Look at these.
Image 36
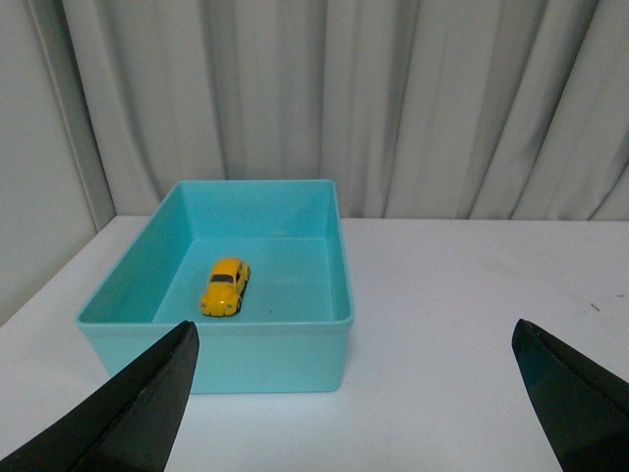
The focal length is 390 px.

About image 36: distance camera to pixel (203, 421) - 36.4 centimeters.
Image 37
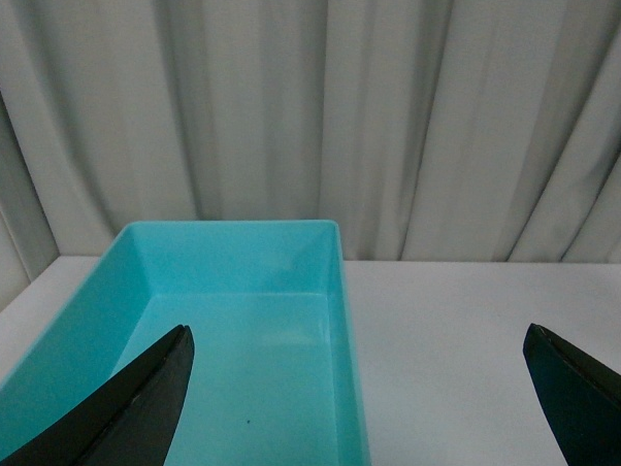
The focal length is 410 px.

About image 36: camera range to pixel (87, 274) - 57.6 centimeters.
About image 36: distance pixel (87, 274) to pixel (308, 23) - 47.5 centimeters.
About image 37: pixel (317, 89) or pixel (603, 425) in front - Pixel (603, 425).
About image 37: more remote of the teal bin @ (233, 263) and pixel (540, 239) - Pixel (540, 239).
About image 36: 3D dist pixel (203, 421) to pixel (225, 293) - 14.7 centimeters.
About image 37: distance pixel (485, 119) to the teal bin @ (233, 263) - 33.6 centimeters.
